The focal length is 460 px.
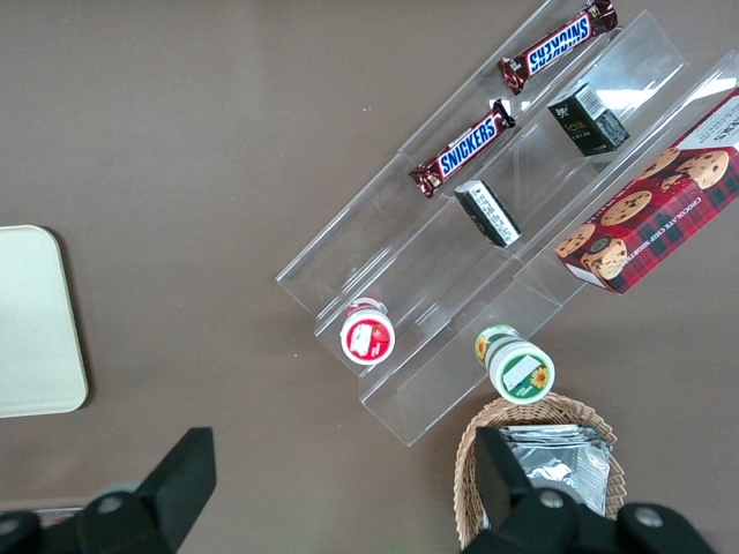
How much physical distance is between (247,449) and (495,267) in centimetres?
41.6

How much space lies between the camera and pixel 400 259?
59.5 cm

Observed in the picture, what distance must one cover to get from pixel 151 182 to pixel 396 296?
33.9 centimetres

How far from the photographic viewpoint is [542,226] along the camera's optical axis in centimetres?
57.1

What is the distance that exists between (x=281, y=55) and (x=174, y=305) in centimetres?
34.0

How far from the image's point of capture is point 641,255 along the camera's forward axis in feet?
1.141

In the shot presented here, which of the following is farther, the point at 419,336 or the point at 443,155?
the point at 419,336

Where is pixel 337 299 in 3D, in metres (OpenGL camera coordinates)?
(-0.051, -0.034, -0.599)

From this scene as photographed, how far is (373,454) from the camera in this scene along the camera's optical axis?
2.094 ft

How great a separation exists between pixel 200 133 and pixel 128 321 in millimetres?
260

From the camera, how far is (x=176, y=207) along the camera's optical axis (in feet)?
1.893

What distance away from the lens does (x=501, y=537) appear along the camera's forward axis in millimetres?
89

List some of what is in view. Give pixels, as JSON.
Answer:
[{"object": "tray", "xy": [36, 322]}]

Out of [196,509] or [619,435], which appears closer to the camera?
[196,509]

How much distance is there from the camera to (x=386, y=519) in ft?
2.146

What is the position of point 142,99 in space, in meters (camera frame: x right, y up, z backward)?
(-0.281, 0.209, -0.554)

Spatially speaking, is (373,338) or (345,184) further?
(345,184)

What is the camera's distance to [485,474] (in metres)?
0.129
